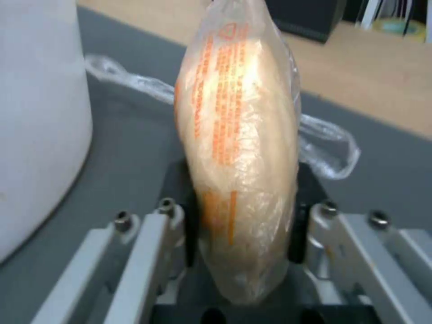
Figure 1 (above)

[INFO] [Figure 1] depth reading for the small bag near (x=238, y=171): 3.4 in
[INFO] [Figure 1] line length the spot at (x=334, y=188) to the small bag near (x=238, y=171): 3.7 in
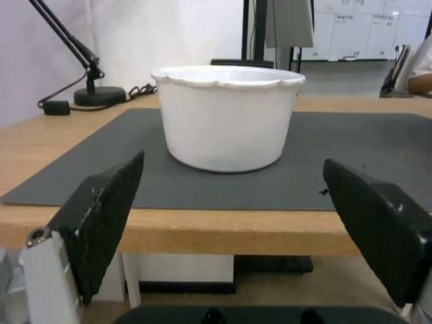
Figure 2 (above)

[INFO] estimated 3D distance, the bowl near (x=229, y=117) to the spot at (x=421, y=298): 8.8 in
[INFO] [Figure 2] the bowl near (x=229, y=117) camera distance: 10.7 in
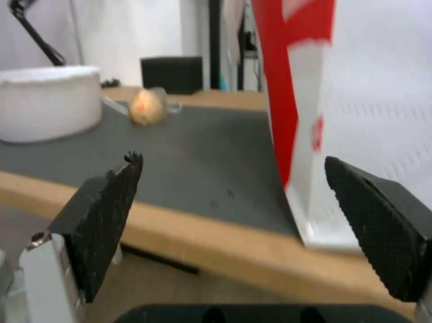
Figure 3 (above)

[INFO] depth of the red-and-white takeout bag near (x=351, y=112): 6.7 in
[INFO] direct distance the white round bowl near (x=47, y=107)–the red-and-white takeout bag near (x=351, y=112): 20.1 in
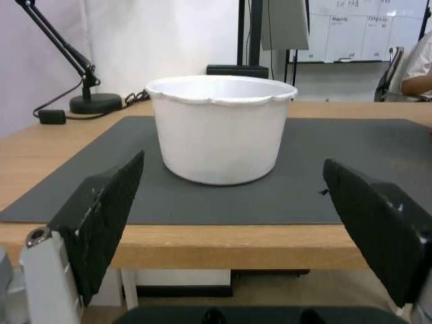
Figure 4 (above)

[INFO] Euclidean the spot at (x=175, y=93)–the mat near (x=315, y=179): 10.9 in
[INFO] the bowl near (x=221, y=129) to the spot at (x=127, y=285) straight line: 39.4 in
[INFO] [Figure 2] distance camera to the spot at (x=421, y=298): 2.7 in
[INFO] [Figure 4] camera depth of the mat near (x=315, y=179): 12.5 in
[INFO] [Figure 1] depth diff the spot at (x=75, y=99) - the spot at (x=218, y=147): 2.2 in
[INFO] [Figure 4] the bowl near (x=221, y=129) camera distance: 10.9 in
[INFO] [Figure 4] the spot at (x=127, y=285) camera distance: 41.1 in
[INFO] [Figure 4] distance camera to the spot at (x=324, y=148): 16.3 in
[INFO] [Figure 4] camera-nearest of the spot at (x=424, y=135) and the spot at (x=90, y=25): the spot at (x=424, y=135)
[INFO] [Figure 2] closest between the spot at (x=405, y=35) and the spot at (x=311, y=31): the spot at (x=311, y=31)
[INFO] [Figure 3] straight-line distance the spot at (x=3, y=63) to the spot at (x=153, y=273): 44.8 in
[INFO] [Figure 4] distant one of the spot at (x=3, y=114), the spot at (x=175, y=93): the spot at (x=3, y=114)
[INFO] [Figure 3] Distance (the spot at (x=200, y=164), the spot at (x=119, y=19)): 33.6 in
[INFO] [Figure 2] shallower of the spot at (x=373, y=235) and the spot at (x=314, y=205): the spot at (x=373, y=235)
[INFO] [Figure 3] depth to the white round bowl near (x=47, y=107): 16.7 in
